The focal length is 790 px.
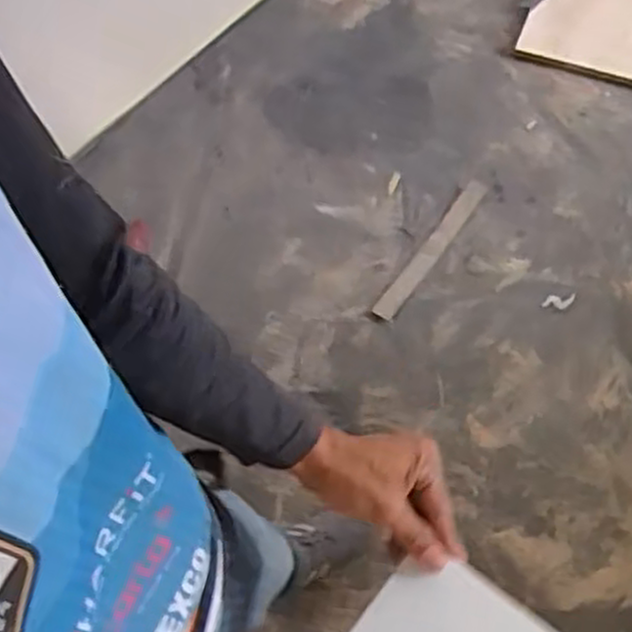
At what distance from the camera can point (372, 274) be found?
5.305 feet

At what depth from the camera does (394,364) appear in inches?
59.94

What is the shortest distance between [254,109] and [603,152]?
2.540ft

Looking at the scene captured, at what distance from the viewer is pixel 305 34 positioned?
1.928 m

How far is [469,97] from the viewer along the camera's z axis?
1747mm

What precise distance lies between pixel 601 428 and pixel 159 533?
1149 millimetres

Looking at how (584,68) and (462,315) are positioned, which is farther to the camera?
(584,68)

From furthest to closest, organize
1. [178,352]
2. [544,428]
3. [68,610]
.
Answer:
[544,428], [178,352], [68,610]

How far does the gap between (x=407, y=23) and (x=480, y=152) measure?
391mm

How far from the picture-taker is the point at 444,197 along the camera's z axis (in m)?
1.664

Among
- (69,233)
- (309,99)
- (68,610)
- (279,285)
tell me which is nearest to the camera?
(68,610)

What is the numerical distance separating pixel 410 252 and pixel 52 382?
1334mm

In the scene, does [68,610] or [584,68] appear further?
[584,68]

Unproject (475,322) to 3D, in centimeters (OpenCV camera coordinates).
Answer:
(31.3, 1.3, 153.7)

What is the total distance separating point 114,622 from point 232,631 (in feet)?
0.599

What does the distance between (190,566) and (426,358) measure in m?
1.093

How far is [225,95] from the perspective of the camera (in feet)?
5.983

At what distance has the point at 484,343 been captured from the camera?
1.510 metres

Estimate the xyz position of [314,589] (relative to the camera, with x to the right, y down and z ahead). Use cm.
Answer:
(-0.3, 45.5, 130.6)

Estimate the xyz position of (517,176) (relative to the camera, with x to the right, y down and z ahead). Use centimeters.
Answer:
(43.0, -29.9, 167.5)

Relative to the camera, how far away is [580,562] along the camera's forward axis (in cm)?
132.0

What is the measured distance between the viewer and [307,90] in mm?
1764

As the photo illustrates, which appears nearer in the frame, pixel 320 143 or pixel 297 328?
pixel 297 328
